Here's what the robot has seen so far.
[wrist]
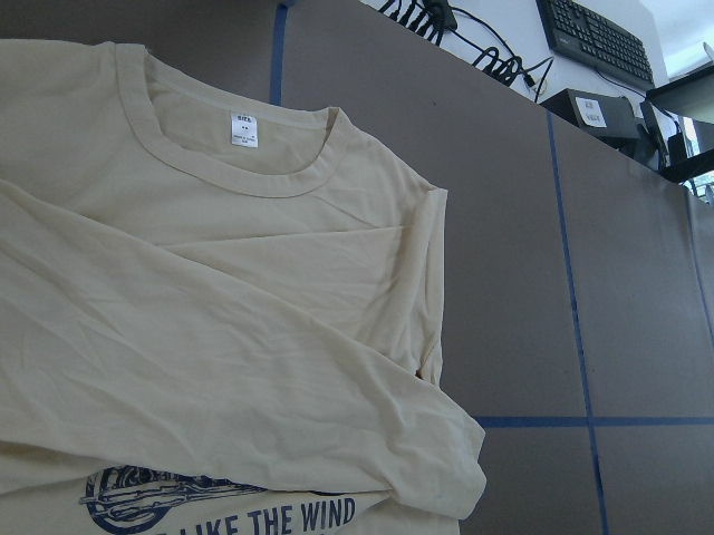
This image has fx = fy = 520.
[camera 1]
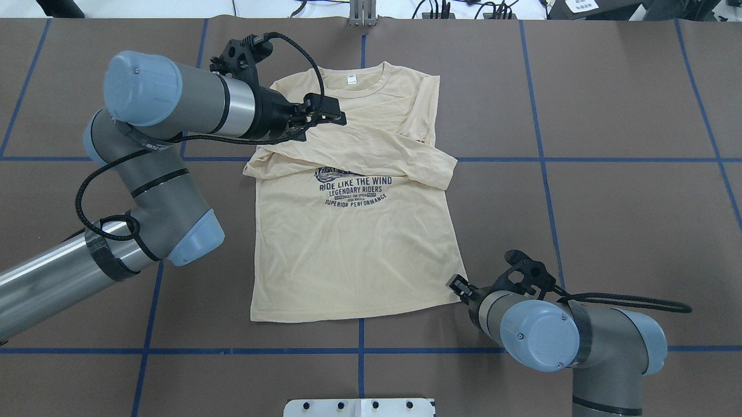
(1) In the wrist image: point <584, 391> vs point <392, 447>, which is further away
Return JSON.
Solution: {"estimate": "point <584, 391>"}
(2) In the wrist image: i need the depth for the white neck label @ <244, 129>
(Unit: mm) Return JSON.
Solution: {"estimate_mm": 392}
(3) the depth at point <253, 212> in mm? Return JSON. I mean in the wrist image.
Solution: {"estimate_mm": 378}
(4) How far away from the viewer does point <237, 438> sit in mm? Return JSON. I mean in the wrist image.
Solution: {"estimate_mm": 322}
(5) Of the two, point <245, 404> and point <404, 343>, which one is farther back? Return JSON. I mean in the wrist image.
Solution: {"estimate": "point <404, 343>"}
